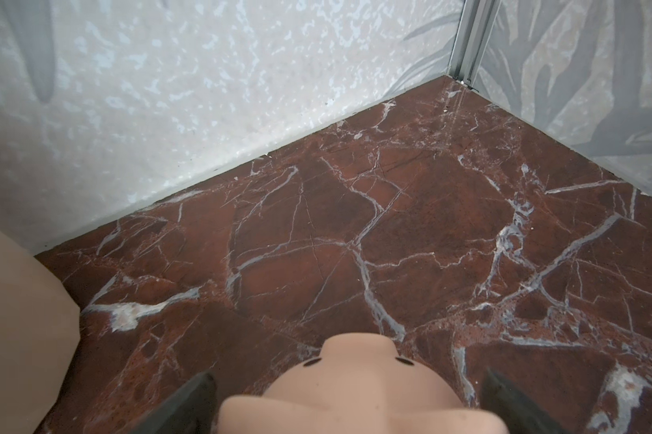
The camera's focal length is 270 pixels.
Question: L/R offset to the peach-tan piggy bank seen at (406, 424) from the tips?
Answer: 17 mm right.

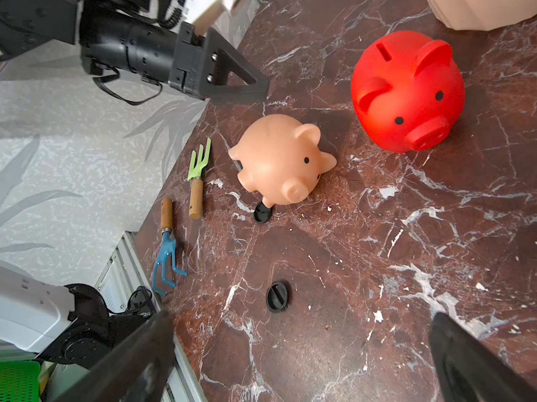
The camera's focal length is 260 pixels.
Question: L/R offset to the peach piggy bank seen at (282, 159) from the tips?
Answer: 20 mm left.

